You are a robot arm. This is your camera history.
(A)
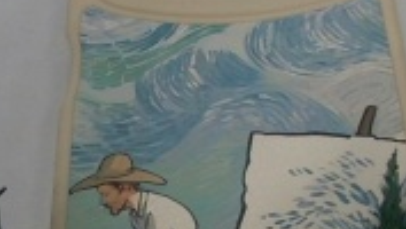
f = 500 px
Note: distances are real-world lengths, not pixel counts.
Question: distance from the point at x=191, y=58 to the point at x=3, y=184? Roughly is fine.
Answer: 2 inches

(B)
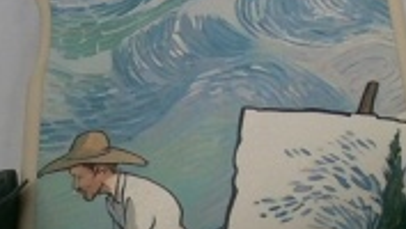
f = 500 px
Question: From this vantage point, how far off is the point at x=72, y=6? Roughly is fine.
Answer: 4 inches

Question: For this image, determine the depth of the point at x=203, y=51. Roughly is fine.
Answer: 4 inches

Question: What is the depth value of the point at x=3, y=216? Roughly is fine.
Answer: 3 inches

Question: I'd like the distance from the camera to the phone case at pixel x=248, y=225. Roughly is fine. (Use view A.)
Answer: 4 inches

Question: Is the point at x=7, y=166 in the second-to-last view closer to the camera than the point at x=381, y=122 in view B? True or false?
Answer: false

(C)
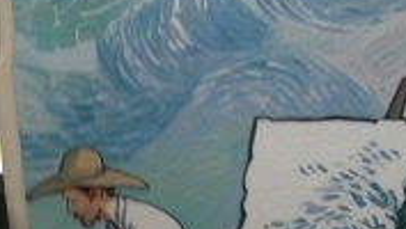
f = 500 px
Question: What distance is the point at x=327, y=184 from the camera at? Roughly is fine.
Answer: 3 inches

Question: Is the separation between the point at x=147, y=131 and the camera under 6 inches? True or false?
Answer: true

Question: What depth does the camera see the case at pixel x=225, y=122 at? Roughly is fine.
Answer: 3 inches

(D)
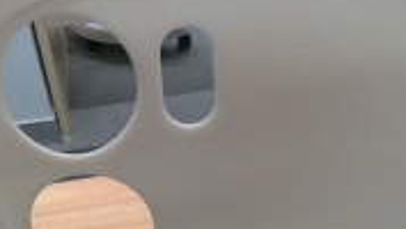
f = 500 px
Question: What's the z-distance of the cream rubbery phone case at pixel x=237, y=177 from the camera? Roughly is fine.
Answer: 3 inches

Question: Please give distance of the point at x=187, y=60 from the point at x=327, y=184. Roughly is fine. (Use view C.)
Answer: 1 inch

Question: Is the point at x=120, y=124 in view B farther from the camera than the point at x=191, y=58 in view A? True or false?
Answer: false

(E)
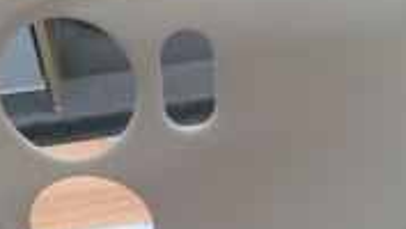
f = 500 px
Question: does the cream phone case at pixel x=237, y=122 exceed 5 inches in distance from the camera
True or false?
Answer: false

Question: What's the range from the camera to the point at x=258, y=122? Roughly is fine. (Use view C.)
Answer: 3 inches

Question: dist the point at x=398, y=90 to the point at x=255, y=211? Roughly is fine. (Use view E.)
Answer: 1 inch

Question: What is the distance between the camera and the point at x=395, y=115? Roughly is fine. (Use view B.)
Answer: 4 inches

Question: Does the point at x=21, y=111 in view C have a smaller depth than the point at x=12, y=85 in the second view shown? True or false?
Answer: true

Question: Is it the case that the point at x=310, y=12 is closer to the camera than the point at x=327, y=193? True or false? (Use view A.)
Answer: false

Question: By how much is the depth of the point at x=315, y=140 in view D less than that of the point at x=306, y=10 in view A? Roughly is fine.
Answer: 2 inches

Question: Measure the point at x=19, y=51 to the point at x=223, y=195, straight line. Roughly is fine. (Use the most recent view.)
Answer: 52 inches

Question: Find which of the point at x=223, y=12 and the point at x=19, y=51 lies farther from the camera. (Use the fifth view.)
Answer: the point at x=19, y=51

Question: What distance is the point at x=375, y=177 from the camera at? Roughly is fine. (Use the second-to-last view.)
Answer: 3 inches

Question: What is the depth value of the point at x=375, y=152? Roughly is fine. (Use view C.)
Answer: 3 inches

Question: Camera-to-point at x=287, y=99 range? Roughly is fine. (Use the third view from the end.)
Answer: 3 inches

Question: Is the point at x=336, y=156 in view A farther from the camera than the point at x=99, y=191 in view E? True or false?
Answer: false

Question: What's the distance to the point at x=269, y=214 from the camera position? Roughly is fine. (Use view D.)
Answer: 3 inches

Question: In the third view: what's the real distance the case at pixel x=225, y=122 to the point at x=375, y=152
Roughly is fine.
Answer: 1 inch

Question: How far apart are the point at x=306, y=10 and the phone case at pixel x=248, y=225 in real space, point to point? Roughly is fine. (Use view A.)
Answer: 2 inches

